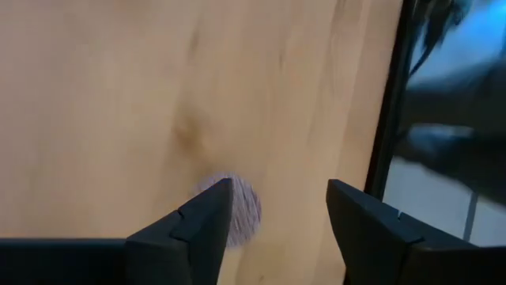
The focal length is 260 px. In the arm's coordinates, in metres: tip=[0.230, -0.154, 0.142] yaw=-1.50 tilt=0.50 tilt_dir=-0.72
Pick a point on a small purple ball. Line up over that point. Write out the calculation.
Small purple ball: at (239, 207)
Going straight down, the gripper lands at: (210, 164)
Error right in the image ≈ 0.018 m
Error up in the image ≈ -0.035 m
Image right, in the arm's axes = (cos(yaw), sin(yaw)) = (cos(-1.50), sin(-1.50)) = (0.071, -0.997)
Image up, in the arm's axes = (-sin(yaw), cos(yaw)) = (0.997, 0.071)
Move = error right · image right + error up · image up = 0.018 · (0.071, -0.997) + (-0.035) · (0.997, 0.071) = (-0.034, -0.020) m
Target = tip + move = (0.230, -0.154) + (-0.034, -0.020) = (0.196, -0.174) m
Distance to move = √((-0.034)² + (-0.020)²) = 0.039 m
Already lined up (within 0.02 m)? 0.039 ≥ 0.02, so no
